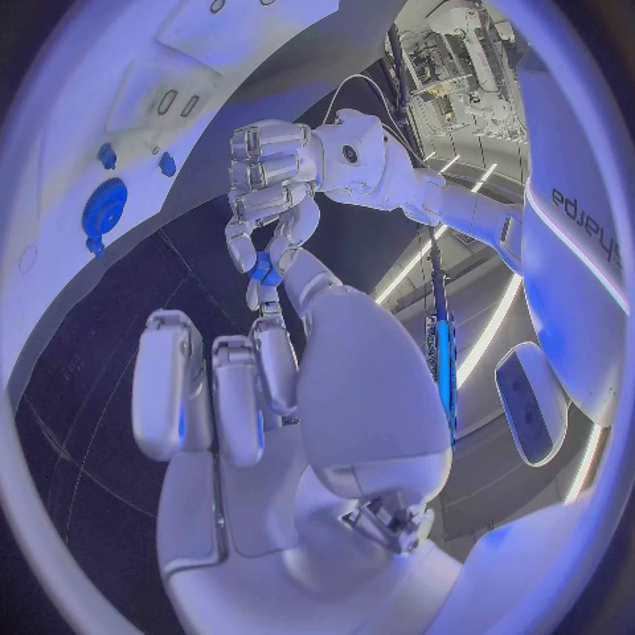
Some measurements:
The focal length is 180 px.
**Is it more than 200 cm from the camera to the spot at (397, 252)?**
no

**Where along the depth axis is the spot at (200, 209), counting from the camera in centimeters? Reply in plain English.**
The spot at (200, 209) sits 69.8 cm from the camera.

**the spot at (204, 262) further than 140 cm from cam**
no

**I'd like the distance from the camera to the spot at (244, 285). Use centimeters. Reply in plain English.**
The spot at (244, 285) appears at a camera distance of 93.1 cm.

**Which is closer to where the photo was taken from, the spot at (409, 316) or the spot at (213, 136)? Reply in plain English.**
In the comparison between the spot at (409, 316) and the spot at (213, 136), the closer to the camera is the spot at (213, 136).

